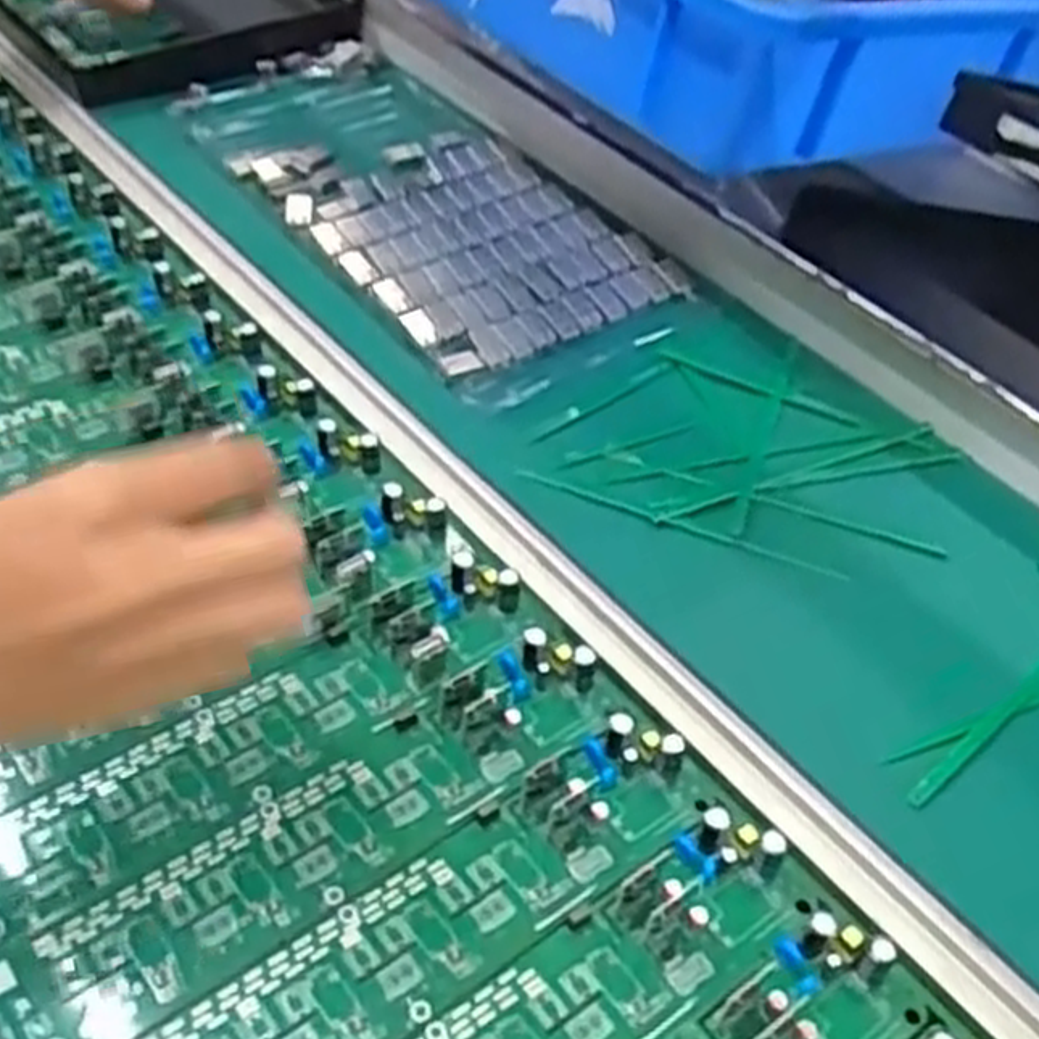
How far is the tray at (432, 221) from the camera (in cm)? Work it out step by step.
Endpoints: (173, 108), (688, 294)
Real size: about 29.0 cm
Size in the image = sqrt((688 - 173)^2 + (294 - 108)^2) = 548 px
Focal length: about 1250 px
Depth = focal length * real size / size in the image = 1250 * 29.0 / 548 = 66.1 cm
